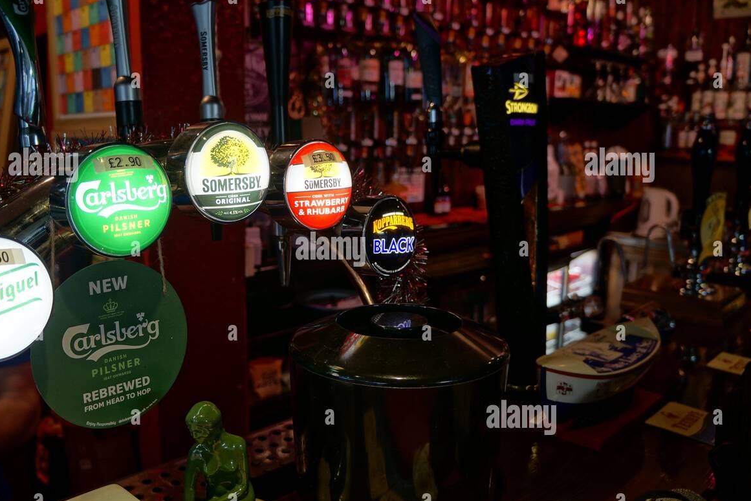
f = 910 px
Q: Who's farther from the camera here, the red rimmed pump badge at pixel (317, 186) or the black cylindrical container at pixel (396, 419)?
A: red rimmed pump badge
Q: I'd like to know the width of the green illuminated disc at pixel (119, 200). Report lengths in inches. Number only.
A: 3.6
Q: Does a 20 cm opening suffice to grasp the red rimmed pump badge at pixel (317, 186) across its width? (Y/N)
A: Y.
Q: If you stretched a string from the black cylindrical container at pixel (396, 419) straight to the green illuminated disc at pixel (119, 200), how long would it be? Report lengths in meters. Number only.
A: 0.320
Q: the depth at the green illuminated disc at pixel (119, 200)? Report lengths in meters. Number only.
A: 0.806
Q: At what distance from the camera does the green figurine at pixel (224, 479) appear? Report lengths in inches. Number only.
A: 33.9
